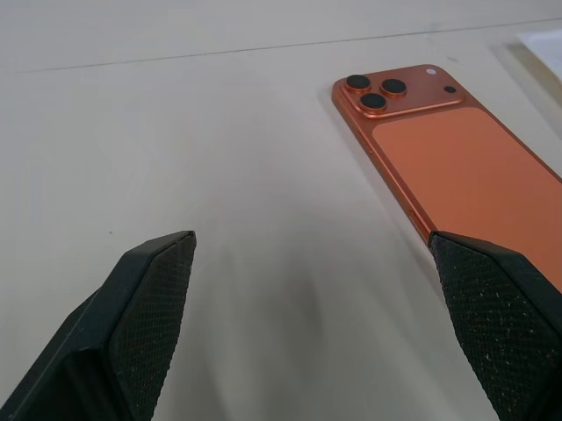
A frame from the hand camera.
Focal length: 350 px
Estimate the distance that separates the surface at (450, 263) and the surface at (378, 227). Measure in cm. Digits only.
6.9

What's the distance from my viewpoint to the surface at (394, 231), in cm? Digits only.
15.8

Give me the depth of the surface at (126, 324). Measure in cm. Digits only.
6.0

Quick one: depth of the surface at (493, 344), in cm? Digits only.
7.2

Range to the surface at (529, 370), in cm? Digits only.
6.1

